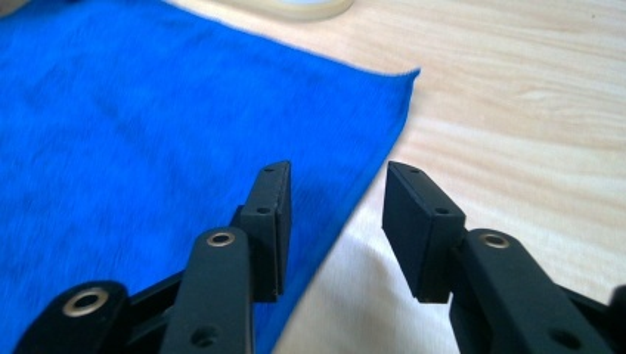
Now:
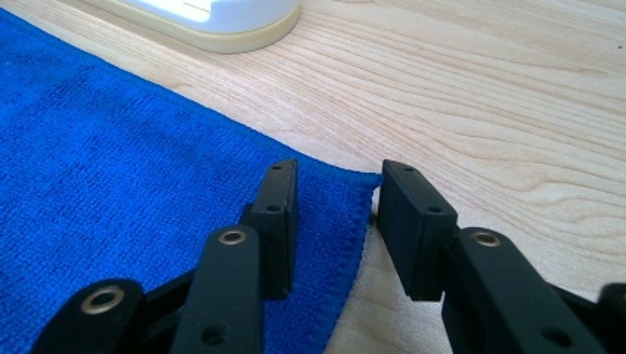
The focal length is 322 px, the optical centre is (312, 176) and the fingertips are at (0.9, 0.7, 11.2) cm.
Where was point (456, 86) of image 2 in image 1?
[468, 38]
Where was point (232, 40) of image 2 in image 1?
[310, 10]
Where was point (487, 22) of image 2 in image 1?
[491, 3]
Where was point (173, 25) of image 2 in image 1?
[266, 3]
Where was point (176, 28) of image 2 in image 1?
[268, 6]
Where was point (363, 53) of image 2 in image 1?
[401, 21]
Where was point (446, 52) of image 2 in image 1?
[461, 19]
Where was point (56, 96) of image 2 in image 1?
[194, 42]
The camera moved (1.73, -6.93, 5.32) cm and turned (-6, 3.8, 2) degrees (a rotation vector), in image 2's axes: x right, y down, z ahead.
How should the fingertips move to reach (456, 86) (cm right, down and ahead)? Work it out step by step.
Match in image 1: (468, 38)
Lens distortion: small
Corrected for the turn = (468, 38) rotated by (6, -3.8, -2) degrees = (444, -4)
Shift in y = -4 - 86 = -90 px
Pixels from centre = -4 - 176 = -180 px
Depth = (focal length * move down - pixels from centre * move ahead) / shift = (322 * (-6.93) - (-180) * 5.32) / (-90) = (-2231.46 - (-957.6)) / (-90) = -1273.86 / (-90) = 14.2 cm
Right of the camera = (x - centre x) * depth / focal length = (456 - 312) * 14.2 / 322 = 6.4 cm
Down from the camera = (y - centre y) * depth / focal length = (86 - 176) * 14.2 / 322 = -4.0 cm
From the fingertips = (right, down, depth) - fingertips = (6.4, -4.0, 14.2) - (0.9, 0.7, 11.2) = (5.5, -4.7, 3.0) cm
Between the fingers? no
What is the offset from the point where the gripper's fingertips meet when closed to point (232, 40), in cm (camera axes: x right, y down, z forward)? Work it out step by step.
Match in image 1: (310, 10)
Lens distortion: small
Corrected for the turn = (310, 10) rotated by (6, -3.8, -2) degrees = (281, -35)
Shift in y = -35 - 40 = -75 px
Pixels from centre = -35 - 176 = -211 px
Depth = (focal length * move down - pixels from centre * move ahead) / shift = (322 * (-6.93) - (-211) * 5.32) / (-75) = (-2231.46 - (-1122.52)) / (-75) = -1108.94 / (-75) = 14.8 cm
Right of the camera = (x - centre x) * depth / focal length = (232 - 312) * 14.8 / 322 = -3.7 cm
Down from the camera = (y - centre y) * depth / focal length = (40 - 176) * 14.8 / 322 = -6.3 cm
From the fingertips = (right, down, depth) - fingertips = (-3.7, -6.3, 14.8) - (0.9, 0.7, 11.2) = (-4.6, -7.0, 3.6) cm
Between the fingers? no
